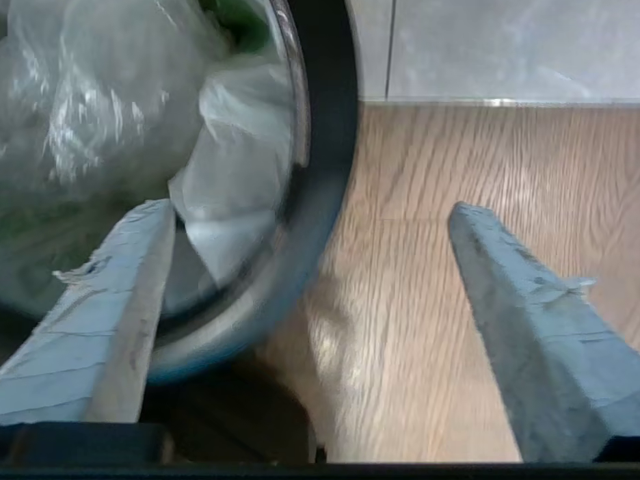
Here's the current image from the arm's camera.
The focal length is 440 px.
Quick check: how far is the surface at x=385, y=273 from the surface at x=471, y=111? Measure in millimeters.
207 mm.
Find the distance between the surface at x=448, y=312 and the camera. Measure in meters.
0.586 m.
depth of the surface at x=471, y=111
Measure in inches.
18.6 in.
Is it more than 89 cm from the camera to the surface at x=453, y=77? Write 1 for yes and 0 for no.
0
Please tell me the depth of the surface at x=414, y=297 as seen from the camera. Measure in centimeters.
57.4 cm.
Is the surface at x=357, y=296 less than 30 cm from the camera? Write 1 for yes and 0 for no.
0
